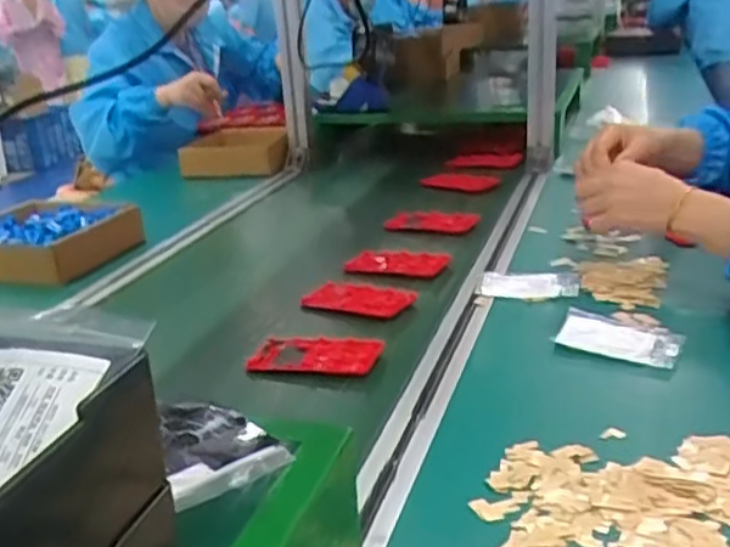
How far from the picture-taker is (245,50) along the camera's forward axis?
2023 millimetres

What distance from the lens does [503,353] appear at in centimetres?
73.3

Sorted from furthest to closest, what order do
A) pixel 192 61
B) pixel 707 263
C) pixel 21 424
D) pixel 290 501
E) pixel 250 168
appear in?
pixel 192 61, pixel 250 168, pixel 707 263, pixel 290 501, pixel 21 424

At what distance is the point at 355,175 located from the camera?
132.0 cm

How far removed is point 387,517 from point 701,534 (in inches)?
7.40

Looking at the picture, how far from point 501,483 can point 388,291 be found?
339 millimetres

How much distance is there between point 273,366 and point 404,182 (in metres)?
0.638

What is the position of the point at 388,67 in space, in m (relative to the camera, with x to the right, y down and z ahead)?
(0.060, -0.530, 2.001)

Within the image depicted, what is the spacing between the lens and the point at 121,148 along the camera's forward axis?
159.6 cm

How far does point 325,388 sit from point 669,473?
0.926ft

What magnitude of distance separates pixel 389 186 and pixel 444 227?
0.258 metres

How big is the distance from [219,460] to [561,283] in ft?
1.736

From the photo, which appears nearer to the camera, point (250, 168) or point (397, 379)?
point (397, 379)

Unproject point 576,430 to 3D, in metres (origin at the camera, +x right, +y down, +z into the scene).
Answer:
(0.200, 0.150, 0.750)

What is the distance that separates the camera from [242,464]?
38.2 cm

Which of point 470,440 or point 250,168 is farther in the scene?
point 250,168

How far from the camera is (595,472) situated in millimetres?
535

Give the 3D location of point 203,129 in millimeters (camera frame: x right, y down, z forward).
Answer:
(-367, -328, 1748)

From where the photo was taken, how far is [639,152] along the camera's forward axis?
3.196ft

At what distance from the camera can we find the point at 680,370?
0.667 metres

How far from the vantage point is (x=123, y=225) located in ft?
3.484

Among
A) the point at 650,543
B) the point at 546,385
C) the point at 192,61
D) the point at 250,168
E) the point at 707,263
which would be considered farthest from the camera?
the point at 192,61
